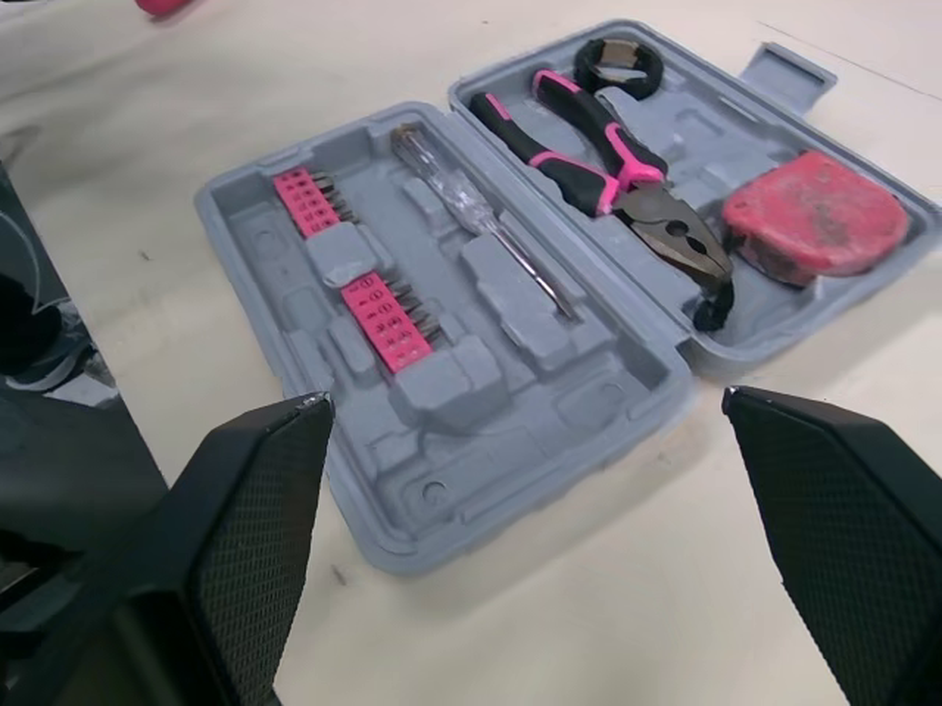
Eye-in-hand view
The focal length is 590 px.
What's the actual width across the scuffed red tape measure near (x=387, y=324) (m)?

0.015 metres

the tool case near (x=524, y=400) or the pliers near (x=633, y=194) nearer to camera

The tool case

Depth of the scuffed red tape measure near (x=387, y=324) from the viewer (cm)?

21.3 centimetres

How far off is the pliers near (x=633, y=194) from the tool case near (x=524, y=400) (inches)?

4.2 inches

